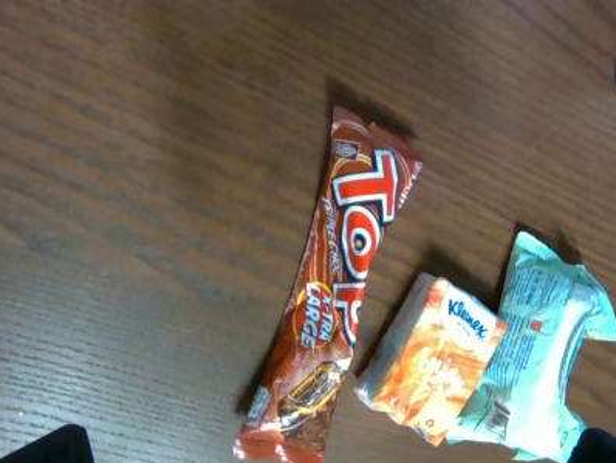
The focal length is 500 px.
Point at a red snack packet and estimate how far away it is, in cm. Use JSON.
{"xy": [373, 169], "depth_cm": 22.6}
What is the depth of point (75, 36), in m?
0.213
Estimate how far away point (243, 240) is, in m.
0.245
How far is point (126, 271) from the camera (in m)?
0.232
